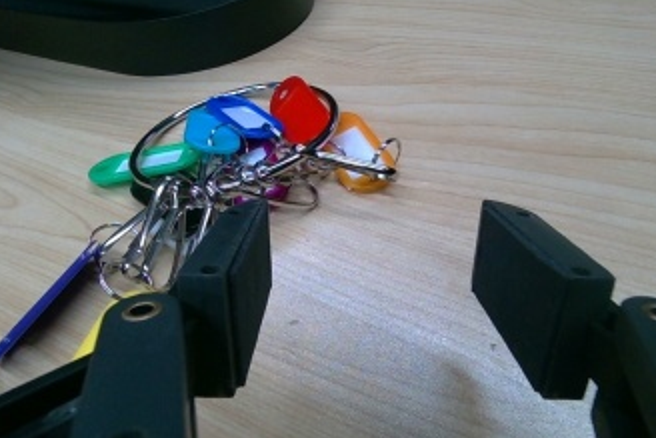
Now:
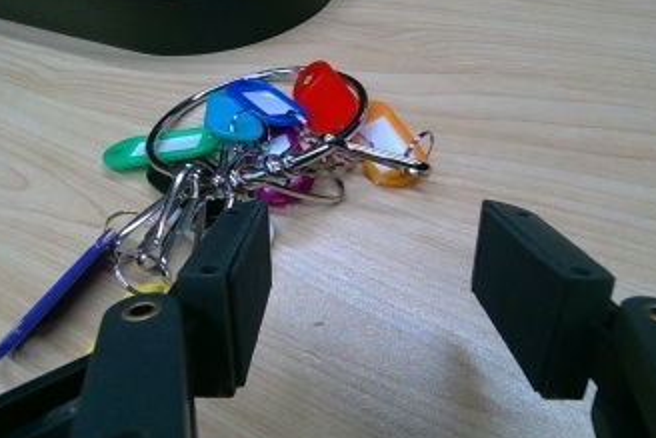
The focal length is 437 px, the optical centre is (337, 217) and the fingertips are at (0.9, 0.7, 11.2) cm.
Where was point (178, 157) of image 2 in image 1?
[160, 172]
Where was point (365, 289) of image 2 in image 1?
[337, 288]
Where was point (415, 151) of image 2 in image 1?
[382, 157]
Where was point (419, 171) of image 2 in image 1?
[386, 175]
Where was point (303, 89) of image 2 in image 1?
[278, 103]
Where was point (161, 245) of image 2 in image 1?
[143, 254]
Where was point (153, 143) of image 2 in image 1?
[136, 158]
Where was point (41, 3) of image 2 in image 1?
[27, 30]
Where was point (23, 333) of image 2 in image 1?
[12, 340]
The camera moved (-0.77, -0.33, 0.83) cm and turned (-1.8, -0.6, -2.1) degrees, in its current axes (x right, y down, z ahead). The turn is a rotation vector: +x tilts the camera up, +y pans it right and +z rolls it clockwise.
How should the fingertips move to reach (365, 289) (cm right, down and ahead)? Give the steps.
Same point in image 1: (337, 288)
Lens distortion: small
With the camera's turn undone = (337, 288) rotated by (1.8, 0.6, 2.1) degrees = (339, 274)
Disparity in x = 339 - 365 = -26 px
Pixels from centre = 339 - 337 = 2 px
Depth = (focal length * move right - pixels from centre * move ahead) / disparity = (437 * (-0.77) - 2 * 0.83) / (-26) = (-336.49 - 1.66) / (-26) = -338.15 / (-26) = 13.0 cm
Right of the camera = (x - centre x) * depth / focal length = (365 - 337) * 13.0 / 437 = 0.8 cm
Down from the camera = (y - centre y) * depth / focal length = (289 - 217) * 13.0 / 437 = 2.1 cm
Offset = (right, down, depth) - fingertips = (0.8, 2.1, 13.0) - (0.9, 0.7, 11.2) = (-0.1, 1.4, 1.8) cm
If I closed now, would that point be between the fingertips? no
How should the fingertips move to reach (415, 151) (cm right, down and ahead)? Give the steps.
Same point in image 1: (382, 157)
Lens distortion: small
With the camera's turn undone = (382, 157) rotated by (1.8, 0.6, 2.1) degrees = (389, 145)
Disparity in x = 389 - 415 = -26 px
Pixels from centre = 389 - 337 = 52 px
Depth = (focal length * move right - pixels from centre * move ahead) / disparity = (437 * (-0.77) - 52 * 0.83) / (-26) = (-336.49 - 43.16) / (-26) = -379.65 / (-26) = 14.6 cm
Right of the camera = (x - centre x) * depth / focal length = (415 - 337) * 14.6 / 437 = 2.6 cm
Down from the camera = (y - centre y) * depth / focal length = (151 - 217) * 14.6 / 437 = -2.2 cm
Offset = (right, down, depth) - fingertips = (2.6, -2.2, 14.6) - (0.9, 0.7, 11.2) = (1.7, -2.9, 3.4) cm
If I closed now, would that point be between the fingertips? no
